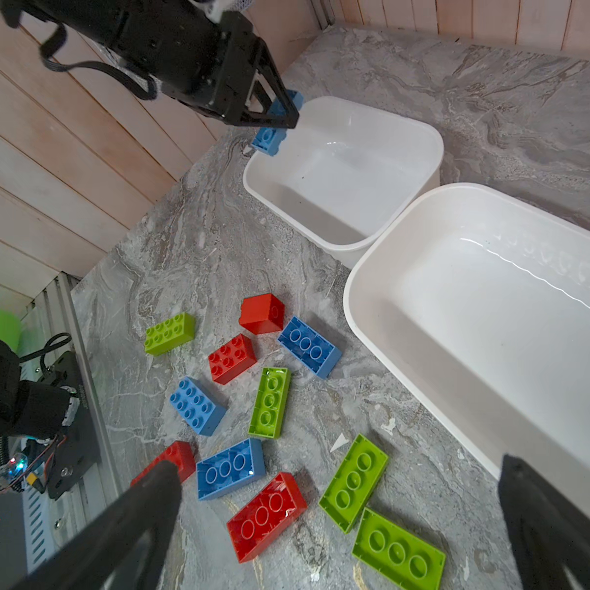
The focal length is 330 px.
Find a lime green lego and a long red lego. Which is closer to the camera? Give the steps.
Lime green lego: at (276, 377), depth ≈ 34.9 cm
Long red lego: at (279, 505), depth ≈ 28.7 cm
Depths: 28.7 < 34.9
Closer: long red lego
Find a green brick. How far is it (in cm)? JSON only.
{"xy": [391, 549], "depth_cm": 24.6}
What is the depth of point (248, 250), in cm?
47.3
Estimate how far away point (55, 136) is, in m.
0.523
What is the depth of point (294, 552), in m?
0.280
